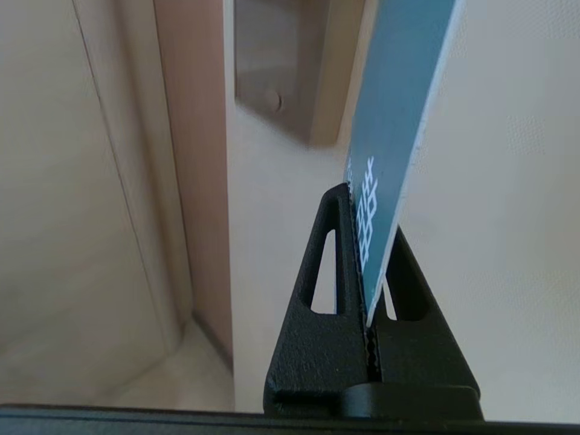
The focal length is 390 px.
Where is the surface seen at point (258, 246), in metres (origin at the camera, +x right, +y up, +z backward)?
(-0.028, -0.025, -0.350)

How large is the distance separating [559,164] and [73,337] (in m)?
0.812

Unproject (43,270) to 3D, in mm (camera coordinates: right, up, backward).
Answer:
(-374, -80, -615)

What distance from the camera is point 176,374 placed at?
95.2 cm

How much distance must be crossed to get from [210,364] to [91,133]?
0.644m

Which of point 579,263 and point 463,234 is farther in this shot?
point 463,234

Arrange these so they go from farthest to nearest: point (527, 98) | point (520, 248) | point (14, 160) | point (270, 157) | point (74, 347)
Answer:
1. point (74, 347)
2. point (14, 160)
3. point (270, 157)
4. point (520, 248)
5. point (527, 98)

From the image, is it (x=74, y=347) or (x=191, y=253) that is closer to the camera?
(x=74, y=347)

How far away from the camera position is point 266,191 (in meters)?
0.297

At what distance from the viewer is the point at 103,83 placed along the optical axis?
0.525m

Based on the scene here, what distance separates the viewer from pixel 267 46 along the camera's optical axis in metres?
0.196

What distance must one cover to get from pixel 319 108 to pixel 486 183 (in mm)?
84

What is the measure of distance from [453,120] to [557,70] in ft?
0.134

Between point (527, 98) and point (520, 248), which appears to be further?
point (520, 248)

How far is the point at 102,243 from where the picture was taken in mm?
657

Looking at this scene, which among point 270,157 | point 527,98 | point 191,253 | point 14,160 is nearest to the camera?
point 527,98

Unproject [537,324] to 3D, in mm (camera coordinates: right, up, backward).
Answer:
(109, -47, -165)

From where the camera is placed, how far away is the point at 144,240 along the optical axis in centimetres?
72.9

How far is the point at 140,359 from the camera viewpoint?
0.912 meters

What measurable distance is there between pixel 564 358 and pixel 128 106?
59.6cm

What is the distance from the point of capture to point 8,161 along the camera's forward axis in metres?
0.499

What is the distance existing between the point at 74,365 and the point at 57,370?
0.095 ft

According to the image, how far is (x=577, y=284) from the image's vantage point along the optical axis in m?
0.143
